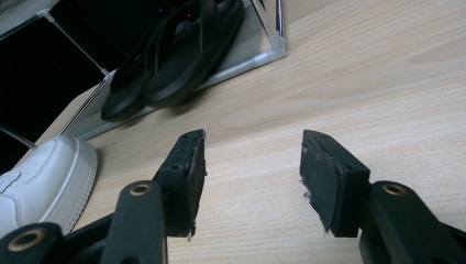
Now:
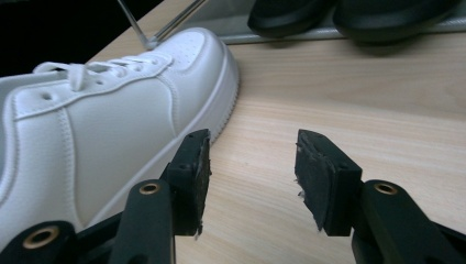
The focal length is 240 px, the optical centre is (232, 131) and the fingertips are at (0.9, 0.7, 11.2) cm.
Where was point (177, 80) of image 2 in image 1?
[22, 190]
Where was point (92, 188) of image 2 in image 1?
out of view
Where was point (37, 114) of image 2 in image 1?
out of view
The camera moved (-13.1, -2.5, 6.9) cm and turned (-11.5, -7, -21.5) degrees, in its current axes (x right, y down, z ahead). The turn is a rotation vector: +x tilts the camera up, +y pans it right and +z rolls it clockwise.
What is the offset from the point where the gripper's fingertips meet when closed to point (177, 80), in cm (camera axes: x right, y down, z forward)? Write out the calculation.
In image 1: (22, 190)
Lens distortion: small
With the camera's turn undone = (22, 190) rotated by (11.5, 7, 21.5) degrees = (70, 71)
Shift in x = 70 - 177 = -107 px
Pixels from centre = 70 - 232 = -162 px
Depth = (focal length · move right - pixels from centre · move ahead) / shift = (240 · (-13.1) - (-162) · 6.9) / (-107) = (-3144 - (-1117.8)) / (-107) = -2026.2 / (-107) = 18.9 cm
Right of the camera = (x - centre x) · depth / focal length = (177 - 232) · 18.9 / 240 = -4.3 cm
Down from the camera = (y - centre y) · depth / focal length = (80 - 131) · 18.9 / 240 = -4.0 cm
From the fingertips = (right, down, depth) - fingertips = (-4.3, -4.0, 18.9) - (0.9, 0.7, 11.2) = (-5.2, -4.7, 7.7) cm
Between the fingers? no
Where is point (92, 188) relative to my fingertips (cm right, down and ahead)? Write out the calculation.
In image 1: out of view, so can't triangulate
Estimated depth ≈ 13.8 cm
Right of the camera = (x - centre x) · depth / focal length = (92 - 232) · 13.8 / 240 = -8.1 cm
Down from the camera = (y - centre y) · depth / focal length = (188 - 131) · 13.8 / 240 = 3.3 cm
From the fingertips = (right, down, depth) - fingertips = (-8.1, 3.3, 13.8) - (0.9, 0.7, 11.2) = (-9.0, 2.6, 2.6) cm
Between the fingers? no
